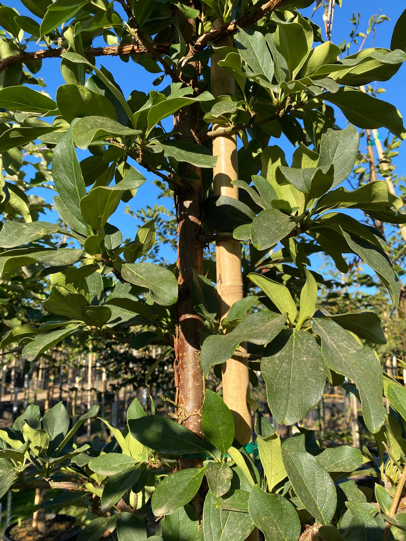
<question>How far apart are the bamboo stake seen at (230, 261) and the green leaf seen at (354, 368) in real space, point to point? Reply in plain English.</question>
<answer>22.0 cm</answer>
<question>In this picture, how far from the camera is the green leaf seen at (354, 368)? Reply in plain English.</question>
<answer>About 49.6 cm.</answer>
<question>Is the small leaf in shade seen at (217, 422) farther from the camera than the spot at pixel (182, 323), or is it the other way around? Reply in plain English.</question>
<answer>It would be the spot at pixel (182, 323).</answer>
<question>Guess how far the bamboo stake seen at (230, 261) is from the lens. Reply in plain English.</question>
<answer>Somewhere near 66.1 cm.</answer>
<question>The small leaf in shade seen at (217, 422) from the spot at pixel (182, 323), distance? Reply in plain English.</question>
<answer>Around 14.3 cm.</answer>
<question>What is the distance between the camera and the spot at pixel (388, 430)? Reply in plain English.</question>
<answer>Its depth is about 51.2 cm.</answer>
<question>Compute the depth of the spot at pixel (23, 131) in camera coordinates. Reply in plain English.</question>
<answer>I'd estimate 60.2 cm.</answer>
